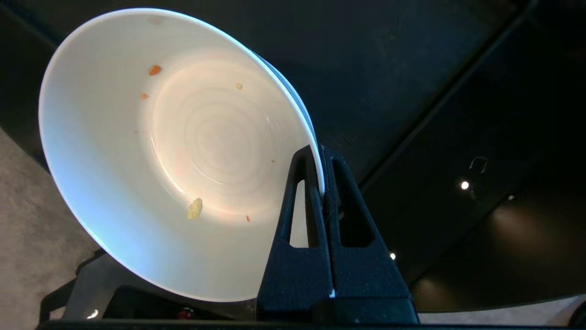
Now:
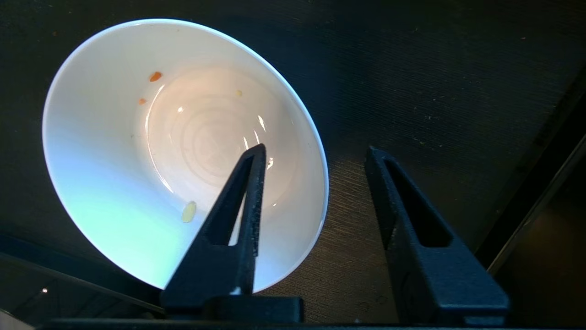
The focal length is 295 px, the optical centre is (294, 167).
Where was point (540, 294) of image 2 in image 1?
[426, 194]
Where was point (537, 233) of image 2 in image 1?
[435, 146]
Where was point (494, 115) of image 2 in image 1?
[431, 57]
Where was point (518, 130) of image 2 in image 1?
[441, 71]
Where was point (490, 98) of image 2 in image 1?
[431, 45]
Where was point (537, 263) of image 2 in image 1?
[430, 169]
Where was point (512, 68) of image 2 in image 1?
[447, 31]
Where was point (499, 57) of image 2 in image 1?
[442, 22]
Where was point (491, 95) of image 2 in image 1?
[432, 43]
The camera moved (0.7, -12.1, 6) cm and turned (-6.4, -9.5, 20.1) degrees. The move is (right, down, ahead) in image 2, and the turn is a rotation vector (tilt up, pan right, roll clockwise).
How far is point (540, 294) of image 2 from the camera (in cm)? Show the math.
In image 1: (426, 194)
Lens distortion: small
Without the rotation = (426, 194) rotated by (6.4, 9.5, -20.1) degrees = (485, 102)
Shift in y = 102 - 294 = -192 px
Pixels from centre = 102 - 167 = -65 px
Depth = (focal length * move down - pixels from centre * move ahead) / shift = (295 * (-12.1) - (-65) * 6) / (-192) = (-3569.5 - (-390)) / (-192) = -3179.5 / (-192) = 16.6 cm
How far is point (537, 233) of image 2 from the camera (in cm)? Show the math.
In image 1: (435, 146)
Lens distortion: small
Without the rotation = (435, 146) rotated by (6.4, 9.5, -20.1) degrees = (480, 47)
Shift in y = 47 - 233 = -186 px
Pixels from centre = 47 - 167 = -120 px
Depth = (focal length * move down - pixels from centre * move ahead) / shift = (295 * (-12.1) - (-120) * 6) / (-186) = (-3569.5 - (-720)) / (-186) = -2849.5 / (-186) = 15.3 cm
